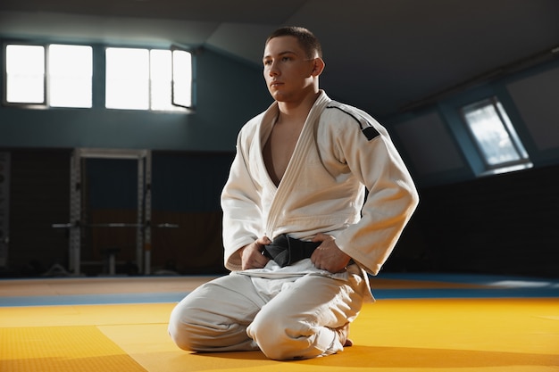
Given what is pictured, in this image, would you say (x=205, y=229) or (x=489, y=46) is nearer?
(x=489, y=46)

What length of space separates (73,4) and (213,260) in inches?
208

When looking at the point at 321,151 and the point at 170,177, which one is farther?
the point at 170,177

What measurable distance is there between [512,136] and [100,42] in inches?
262

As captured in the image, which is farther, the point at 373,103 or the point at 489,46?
the point at 373,103

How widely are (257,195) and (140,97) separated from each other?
10.3m

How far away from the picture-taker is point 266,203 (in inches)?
120

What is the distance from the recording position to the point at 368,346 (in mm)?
3027

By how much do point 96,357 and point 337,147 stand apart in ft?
3.72

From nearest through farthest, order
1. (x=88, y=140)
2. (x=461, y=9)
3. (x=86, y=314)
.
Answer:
1. (x=86, y=314)
2. (x=461, y=9)
3. (x=88, y=140)

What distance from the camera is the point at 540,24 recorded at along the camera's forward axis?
28.3ft

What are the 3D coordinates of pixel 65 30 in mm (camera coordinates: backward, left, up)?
(-12289, 3335, 2423)

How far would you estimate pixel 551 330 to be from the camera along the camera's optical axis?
3615 mm

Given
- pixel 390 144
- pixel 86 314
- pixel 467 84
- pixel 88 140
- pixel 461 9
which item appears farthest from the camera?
pixel 88 140

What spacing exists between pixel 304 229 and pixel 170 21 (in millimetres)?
9551

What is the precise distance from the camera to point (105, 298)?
6.55 metres

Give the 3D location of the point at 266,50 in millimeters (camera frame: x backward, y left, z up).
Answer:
(-2992, 49, 515)

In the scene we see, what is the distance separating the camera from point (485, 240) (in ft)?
40.9

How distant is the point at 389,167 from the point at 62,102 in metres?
10.9

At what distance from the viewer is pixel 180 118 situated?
43.7 feet

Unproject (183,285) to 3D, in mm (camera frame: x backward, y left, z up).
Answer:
(-9016, 1098, -1134)

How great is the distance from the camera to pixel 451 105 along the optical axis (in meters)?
11.7

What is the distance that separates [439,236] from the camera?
14.0 metres
